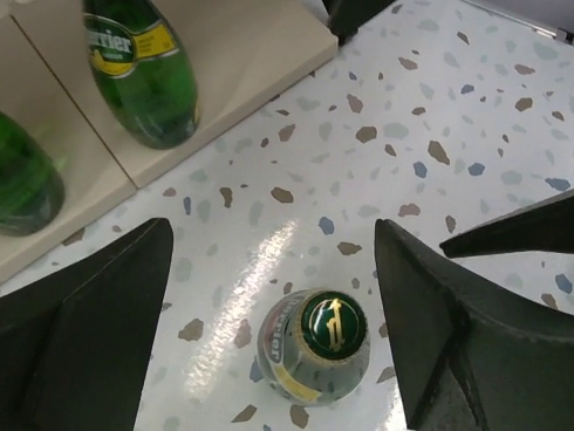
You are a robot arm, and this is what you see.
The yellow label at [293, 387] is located 122 millimetres from the end effector's fingertips.
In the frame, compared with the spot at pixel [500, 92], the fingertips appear lower.
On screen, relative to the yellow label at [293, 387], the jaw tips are higher.
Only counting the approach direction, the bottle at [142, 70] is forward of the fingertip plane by 157 millimetres.
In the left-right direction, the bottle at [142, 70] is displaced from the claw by 91 millimetres left.
